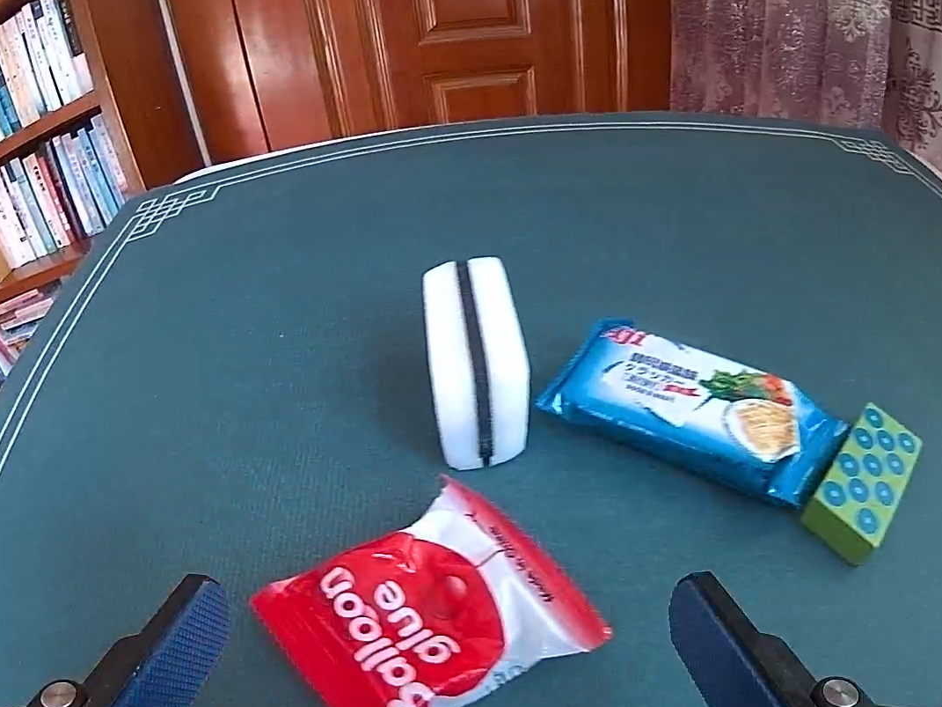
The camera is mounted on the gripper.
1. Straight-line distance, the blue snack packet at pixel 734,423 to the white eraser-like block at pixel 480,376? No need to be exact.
8cm
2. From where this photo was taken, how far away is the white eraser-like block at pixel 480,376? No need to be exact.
15cm
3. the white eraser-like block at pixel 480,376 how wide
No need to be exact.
3cm
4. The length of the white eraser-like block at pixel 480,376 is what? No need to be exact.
7cm
